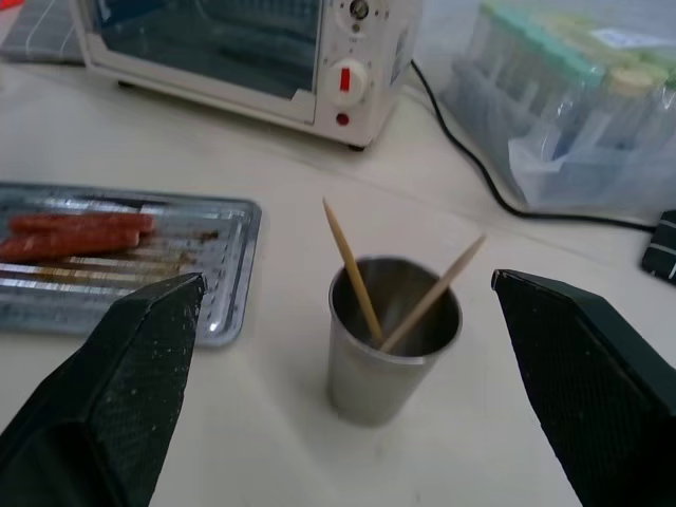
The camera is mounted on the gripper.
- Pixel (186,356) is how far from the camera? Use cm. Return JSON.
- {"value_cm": 9}
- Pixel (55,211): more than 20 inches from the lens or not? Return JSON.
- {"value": false}
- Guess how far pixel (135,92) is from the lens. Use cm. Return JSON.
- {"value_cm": 50}
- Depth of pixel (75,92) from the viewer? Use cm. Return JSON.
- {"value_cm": 49}
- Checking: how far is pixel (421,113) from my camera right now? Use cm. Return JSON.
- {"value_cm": 54}
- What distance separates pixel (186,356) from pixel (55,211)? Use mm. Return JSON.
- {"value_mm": 309}
